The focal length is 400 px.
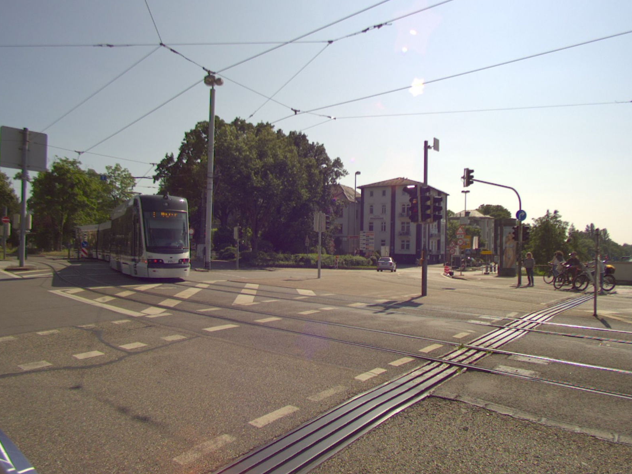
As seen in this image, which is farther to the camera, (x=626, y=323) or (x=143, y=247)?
(x=143, y=247)

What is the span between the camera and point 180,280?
15.5m

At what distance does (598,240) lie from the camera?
893 centimetres

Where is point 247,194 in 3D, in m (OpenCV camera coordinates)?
(-6.13, -3.67, 35.52)

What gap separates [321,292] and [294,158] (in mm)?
29221

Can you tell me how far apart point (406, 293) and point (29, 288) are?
543 inches

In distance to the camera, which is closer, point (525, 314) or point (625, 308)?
point (525, 314)

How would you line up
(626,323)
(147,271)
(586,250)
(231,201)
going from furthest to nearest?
(586,250), (231,201), (147,271), (626,323)

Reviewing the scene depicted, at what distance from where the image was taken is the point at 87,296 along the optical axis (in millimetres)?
12309

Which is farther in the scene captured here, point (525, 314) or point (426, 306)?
point (426, 306)

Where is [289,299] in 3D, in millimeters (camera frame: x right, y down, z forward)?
(-773, 1790, 11744)

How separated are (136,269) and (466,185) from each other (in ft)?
51.3

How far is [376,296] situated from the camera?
12619mm

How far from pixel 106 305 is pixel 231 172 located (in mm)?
25650

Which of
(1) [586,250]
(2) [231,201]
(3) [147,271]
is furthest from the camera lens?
(1) [586,250]

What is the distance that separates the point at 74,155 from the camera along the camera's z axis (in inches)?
628

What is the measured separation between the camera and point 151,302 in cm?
1088

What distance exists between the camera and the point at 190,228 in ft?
55.3

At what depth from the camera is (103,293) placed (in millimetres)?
13077

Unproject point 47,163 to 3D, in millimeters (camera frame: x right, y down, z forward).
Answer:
(-16799, -4498, 24804)

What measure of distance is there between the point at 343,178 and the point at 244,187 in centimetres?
2932

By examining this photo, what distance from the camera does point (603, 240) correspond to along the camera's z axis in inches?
354

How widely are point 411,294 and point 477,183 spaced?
9656 millimetres
